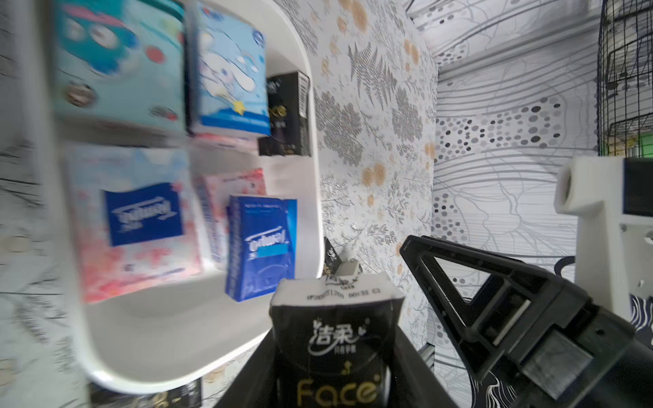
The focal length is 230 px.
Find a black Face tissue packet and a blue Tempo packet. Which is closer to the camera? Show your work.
Black Face tissue packet: at (335, 336), depth ≈ 6.8 cm
Blue Tempo packet: at (262, 243), depth ≈ 17.8 cm
Comparison: 6.8 < 17.8
Answer: black Face tissue packet
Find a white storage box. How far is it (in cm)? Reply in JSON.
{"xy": [314, 198], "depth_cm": 22.5}
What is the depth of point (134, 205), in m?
0.123
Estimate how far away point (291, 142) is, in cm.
19.8
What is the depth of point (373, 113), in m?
0.413
